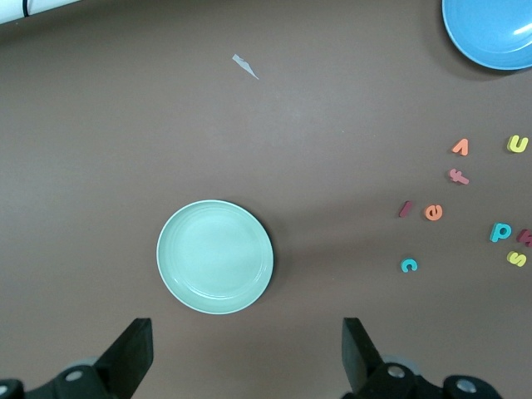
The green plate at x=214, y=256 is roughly 20 cm across.
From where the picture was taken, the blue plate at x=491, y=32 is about 47 cm away.
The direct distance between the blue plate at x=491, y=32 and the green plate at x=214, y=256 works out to 55 cm.
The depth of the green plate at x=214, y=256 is 55 cm.
